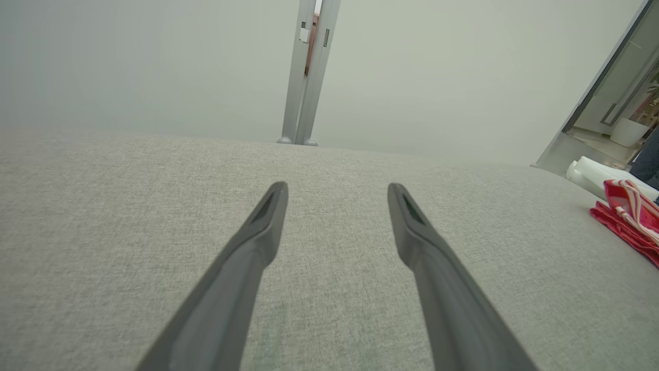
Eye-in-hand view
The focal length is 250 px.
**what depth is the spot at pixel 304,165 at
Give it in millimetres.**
288

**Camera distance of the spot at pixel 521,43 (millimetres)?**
672

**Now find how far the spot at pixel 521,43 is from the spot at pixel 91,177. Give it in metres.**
0.941

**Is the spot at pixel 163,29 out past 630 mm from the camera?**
nope

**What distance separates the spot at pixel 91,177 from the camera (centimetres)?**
19.4

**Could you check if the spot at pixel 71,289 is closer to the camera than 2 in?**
nope

